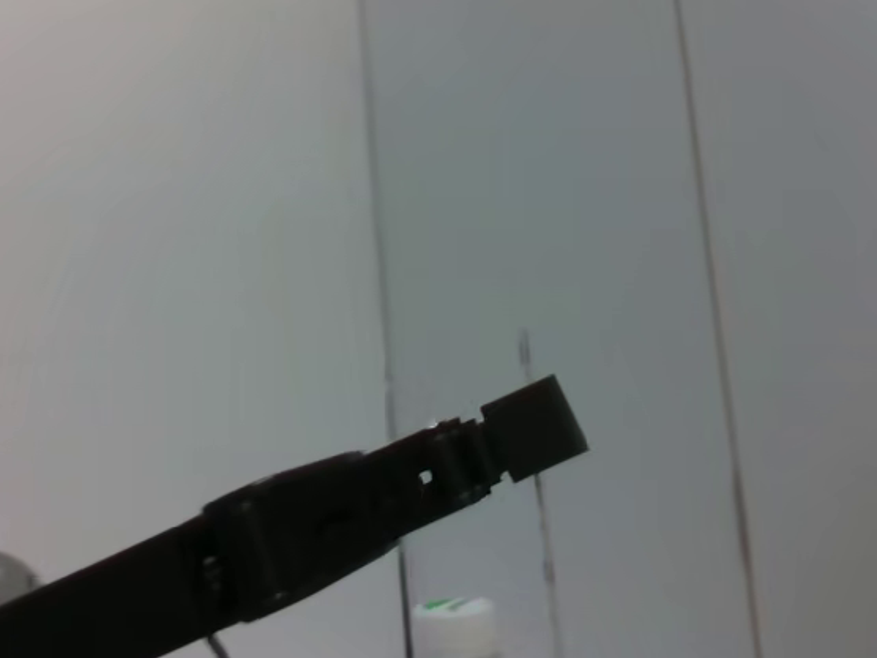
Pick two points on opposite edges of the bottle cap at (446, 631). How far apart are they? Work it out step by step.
Real size ≈ 2.9 cm
Edge pixels: (415, 634), (494, 627)
Size in the image = √((494 − 415)² + (634 − 627)²) = 79 px
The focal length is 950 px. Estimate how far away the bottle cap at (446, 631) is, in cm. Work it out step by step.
Distance from the camera = focal length × real size ÷ size in the image = 950 × 2.9 ÷ 79 = 34.9 cm
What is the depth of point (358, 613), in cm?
85.6
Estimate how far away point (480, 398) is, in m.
0.779
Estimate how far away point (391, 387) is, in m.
0.906
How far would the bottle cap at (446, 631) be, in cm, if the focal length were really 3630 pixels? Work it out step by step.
Distance from the camera = focal length × real size ÷ size in the image = 3630 × 2.9 ÷ 79 = 133.3 cm
